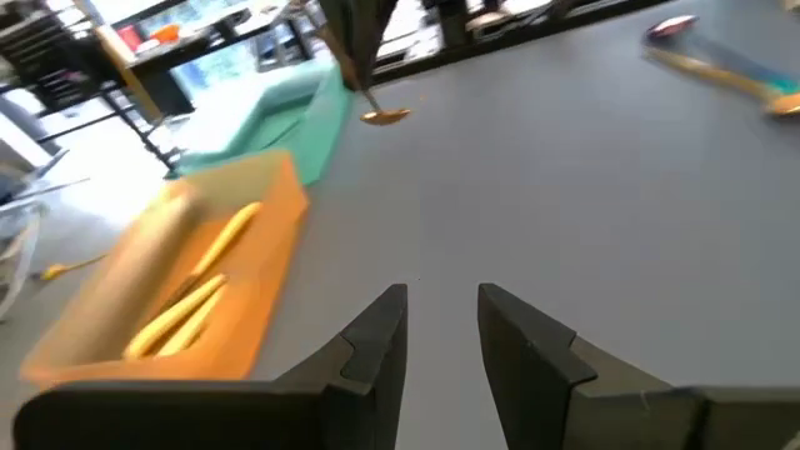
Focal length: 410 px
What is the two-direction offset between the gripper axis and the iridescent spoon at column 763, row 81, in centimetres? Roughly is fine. You'd move 32 centimetres to the right and 6 centimetres up.
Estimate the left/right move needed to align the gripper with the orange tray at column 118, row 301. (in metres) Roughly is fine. That's 0.31 metres to the left.
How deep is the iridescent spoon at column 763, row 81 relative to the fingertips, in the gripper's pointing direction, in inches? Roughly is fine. Something like 12 inches.
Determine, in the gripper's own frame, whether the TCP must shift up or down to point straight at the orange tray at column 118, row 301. In the gripper's own frame, pointing straight at the orange tray at column 118, row 301 requires the gripper to move down.
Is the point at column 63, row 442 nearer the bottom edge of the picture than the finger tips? Yes.
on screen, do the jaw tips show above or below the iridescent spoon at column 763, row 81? In the photo, the jaw tips are below the iridescent spoon at column 763, row 81.
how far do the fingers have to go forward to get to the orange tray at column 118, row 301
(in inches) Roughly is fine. Estimated 10 inches.
